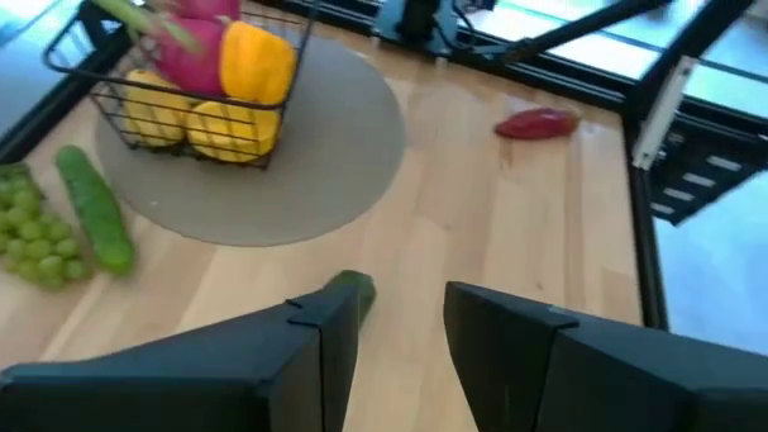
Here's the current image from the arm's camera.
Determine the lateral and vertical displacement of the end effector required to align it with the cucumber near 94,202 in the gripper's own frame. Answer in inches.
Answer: 10.8 in to the left, 2.0 in down
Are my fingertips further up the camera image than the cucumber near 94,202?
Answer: no
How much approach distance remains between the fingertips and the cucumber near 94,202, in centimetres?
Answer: 28.2 cm
